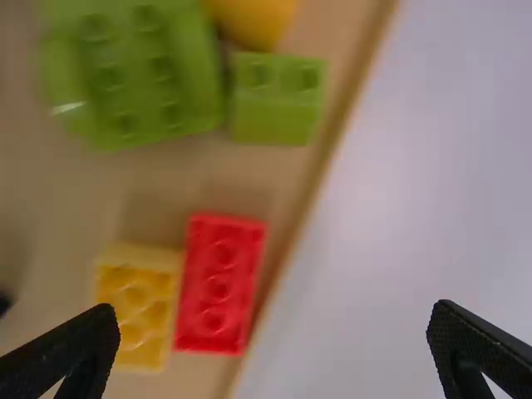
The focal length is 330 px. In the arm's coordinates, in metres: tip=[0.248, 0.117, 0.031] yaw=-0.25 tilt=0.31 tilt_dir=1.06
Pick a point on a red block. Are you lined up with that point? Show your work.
Red block: pixel (221, 282)
Where the gripper would land: (264, 258)
Offset right in the picture ≈ -0.020 m
Offset up in the picture ≈ -0.010 m
Picture right, in the arm's axes = (cos(yaw), sin(yaw)) = (cos(-0.25), sin(-0.25)) = (0.969, -0.247)
Picture up, in the arm's axes = (-sin(yaw), cos(yaw)) = (0.247, 0.969)
Move = offset right × picture right + offset up × picture up = -0.020 × (0.969, -0.247) + (-0.010) × (0.247, 0.969) = (-0.022, -0.005) m
Target = tip + move = (0.248, 0.117) + (-0.022, -0.005) = (0.226, 0.112) m
Length of the move = √((-0.022)² + (-0.005)²) = 0.023 m
Lined up (within 0.02 m)? 0.023 ≥ 0.02, so no
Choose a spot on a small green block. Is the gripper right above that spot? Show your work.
Small green block: pixel (278, 100)
Where the gripper would land: (264, 258)
Offset right in the picture ≈ 0.005 m
Offset up in the picture ≈ 0.067 m
Picture right, in the arm's axes = (cos(yaw), sin(yaw)) = (cos(-0.25), sin(-0.25)) = (0.969, -0.247)
Picture up, in the arm's axes = (-sin(yaw), cos(yaw)) = (0.247, 0.969)
Move = offset right × picture right + offset up × picture up = 0.005 × (0.969, -0.247) + 0.067 × (0.247, 0.969) = (0.021, 0.064) m
Target = tip + move = (0.248, 0.117) + (0.021, 0.064) = (0.269, 0.181) m
Length of the move = √(0.021² + 0.064²) = 0.067 m
Lined up (within 0.02 m)? 0.067 ≥ 0.02, so no
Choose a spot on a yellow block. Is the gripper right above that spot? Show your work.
Yellow block: pixel (137, 312)
Where the gripper would land: (264, 258)
Offset right in the picture ≈ -0.054 m
Offset up in the picture ≈ -0.016 m
Picture right, in the arm's axes = (cos(yaw), sin(yaw)) = (cos(-0.25), sin(-0.25)) = (0.969, -0.247)
Picture up, in the arm's axes = (-sin(yaw), cos(yaw)) = (0.247, 0.969)
Move = offset right × picture right + offset up × picture up = -0.054 × (0.969, -0.247) + (-0.016) × (0.247, 0.969) = (-0.056, -0.002) m
Target = tip + move = (0.248, 0.117) + (-0.056, -0.002) = (0.192, 0.115) m
Length of the move = √((-0.056)² + (-0.002)²) = 0.056 m
Lined up (within 0.02 m)? 0.056 ≥ 0.02, so no
